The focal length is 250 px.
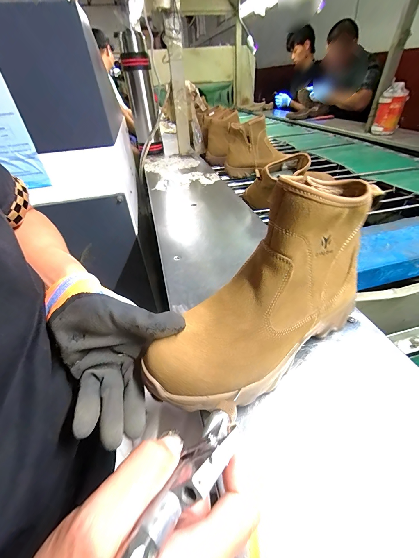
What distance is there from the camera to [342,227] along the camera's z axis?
23.3cm

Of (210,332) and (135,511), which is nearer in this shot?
(135,511)

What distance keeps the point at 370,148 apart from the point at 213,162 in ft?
2.373

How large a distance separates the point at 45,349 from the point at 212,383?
0.529 ft

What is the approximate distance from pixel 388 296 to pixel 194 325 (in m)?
0.377

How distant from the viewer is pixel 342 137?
132.4 centimetres

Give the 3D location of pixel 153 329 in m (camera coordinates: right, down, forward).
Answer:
(-0.050, 0.046, 0.223)

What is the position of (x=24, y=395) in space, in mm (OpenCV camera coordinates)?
(-154, 97, 205)

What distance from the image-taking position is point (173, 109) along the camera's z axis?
104.9 centimetres

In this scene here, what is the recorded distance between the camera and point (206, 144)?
1.137 meters

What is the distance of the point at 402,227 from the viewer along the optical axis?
507mm

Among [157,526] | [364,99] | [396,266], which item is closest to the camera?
[157,526]

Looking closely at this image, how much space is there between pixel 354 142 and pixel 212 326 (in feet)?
4.625

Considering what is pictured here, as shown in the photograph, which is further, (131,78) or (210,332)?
(131,78)

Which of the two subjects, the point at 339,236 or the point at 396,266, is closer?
the point at 339,236

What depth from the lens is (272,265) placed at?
0.226 metres

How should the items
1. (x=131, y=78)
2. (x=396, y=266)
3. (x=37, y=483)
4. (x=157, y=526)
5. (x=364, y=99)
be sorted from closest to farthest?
(x=157, y=526) < (x=37, y=483) < (x=396, y=266) < (x=131, y=78) < (x=364, y=99)

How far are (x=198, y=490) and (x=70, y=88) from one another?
2.336ft

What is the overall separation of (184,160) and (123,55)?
1.535 feet

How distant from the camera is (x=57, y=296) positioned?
0.816 feet

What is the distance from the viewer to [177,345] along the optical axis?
0.737ft

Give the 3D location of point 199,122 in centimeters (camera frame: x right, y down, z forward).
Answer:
(-4.8, -71.1, 111.9)

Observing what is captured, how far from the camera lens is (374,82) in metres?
1.648
